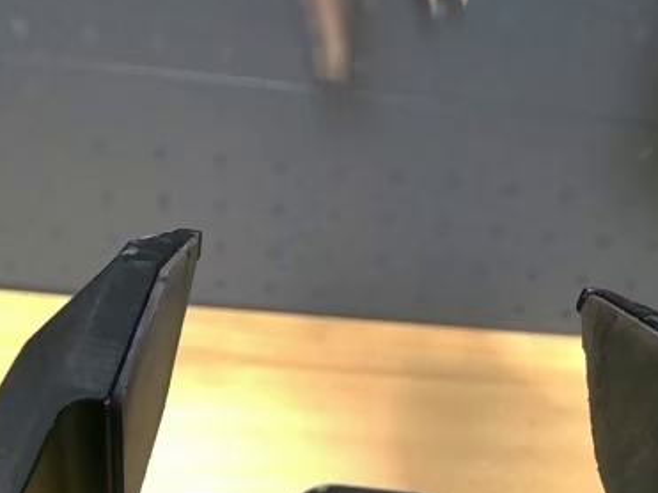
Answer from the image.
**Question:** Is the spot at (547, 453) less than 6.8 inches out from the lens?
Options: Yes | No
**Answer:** No

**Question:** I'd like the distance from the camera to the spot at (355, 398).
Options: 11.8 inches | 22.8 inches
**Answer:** 11.8 inches

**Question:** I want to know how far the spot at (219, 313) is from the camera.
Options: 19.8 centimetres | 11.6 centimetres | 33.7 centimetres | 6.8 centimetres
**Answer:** 33.7 centimetres

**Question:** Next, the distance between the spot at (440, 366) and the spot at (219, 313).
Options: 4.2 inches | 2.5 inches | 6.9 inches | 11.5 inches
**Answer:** 4.2 inches

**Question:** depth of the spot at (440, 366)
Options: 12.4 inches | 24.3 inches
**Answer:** 12.4 inches

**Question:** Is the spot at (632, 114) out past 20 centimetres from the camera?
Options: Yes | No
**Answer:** Yes

